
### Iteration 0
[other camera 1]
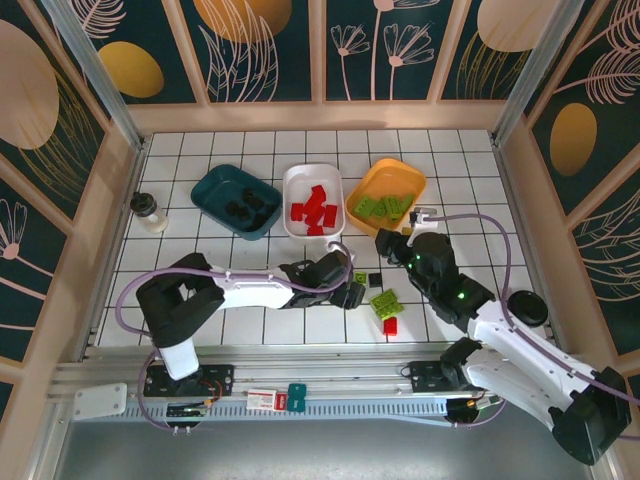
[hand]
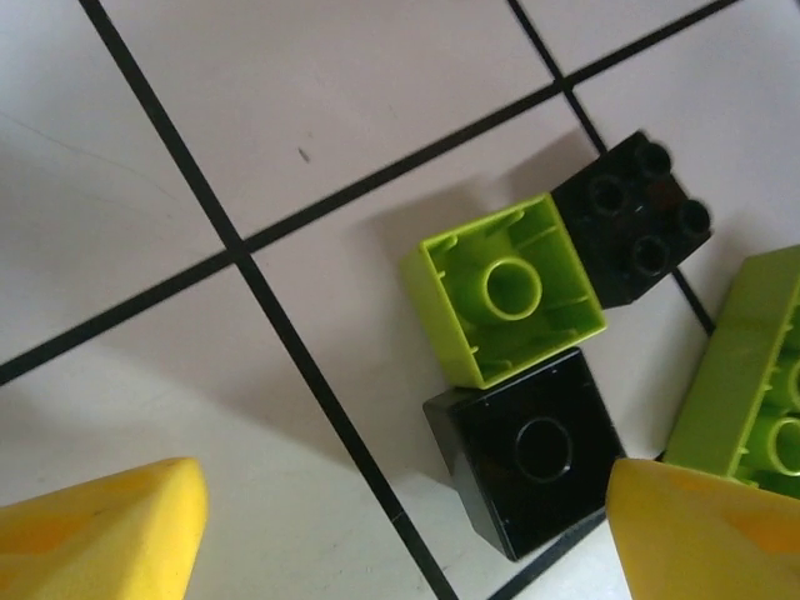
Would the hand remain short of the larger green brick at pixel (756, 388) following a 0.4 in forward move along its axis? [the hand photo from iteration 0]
Yep.
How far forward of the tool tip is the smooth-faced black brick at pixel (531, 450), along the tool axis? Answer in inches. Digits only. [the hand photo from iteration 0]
0.3

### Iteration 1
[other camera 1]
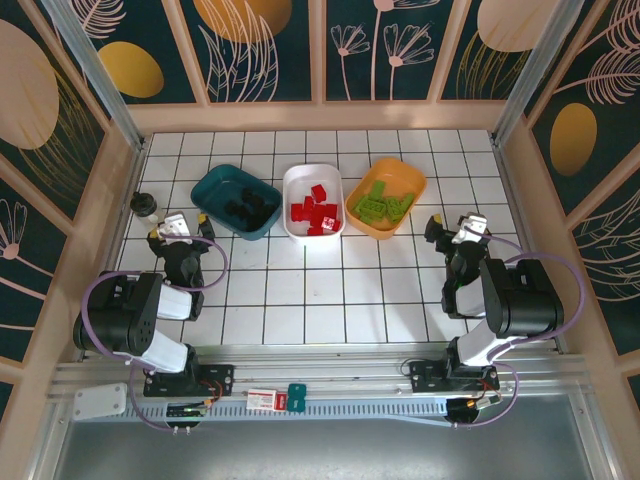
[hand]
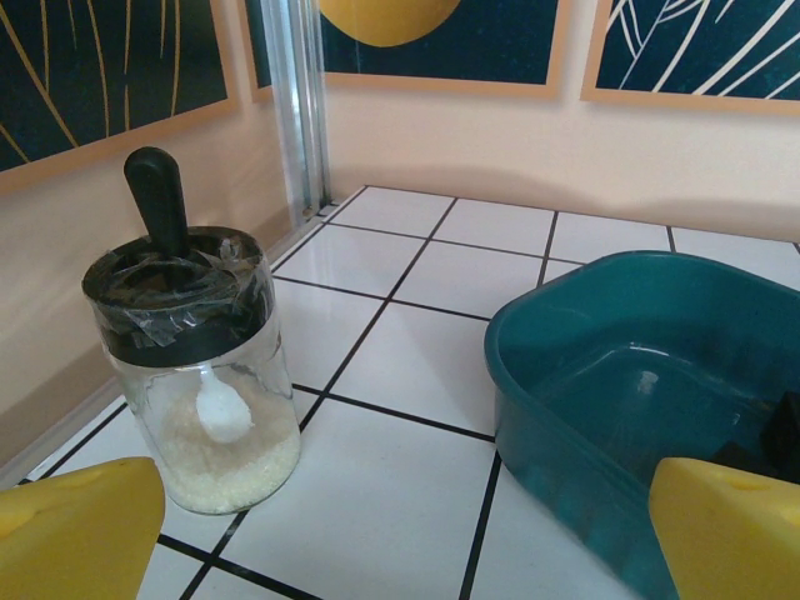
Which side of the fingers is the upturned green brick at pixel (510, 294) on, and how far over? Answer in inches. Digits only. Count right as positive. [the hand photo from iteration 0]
0.9
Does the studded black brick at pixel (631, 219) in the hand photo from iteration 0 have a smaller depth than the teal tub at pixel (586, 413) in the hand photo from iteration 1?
Yep.
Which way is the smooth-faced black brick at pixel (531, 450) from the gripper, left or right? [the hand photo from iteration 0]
right
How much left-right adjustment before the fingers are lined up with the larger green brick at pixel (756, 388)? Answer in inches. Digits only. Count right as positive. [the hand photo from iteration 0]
3.2
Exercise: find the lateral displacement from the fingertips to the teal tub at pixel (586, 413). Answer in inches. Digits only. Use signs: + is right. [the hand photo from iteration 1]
3.8
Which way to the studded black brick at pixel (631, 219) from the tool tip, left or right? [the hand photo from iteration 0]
right
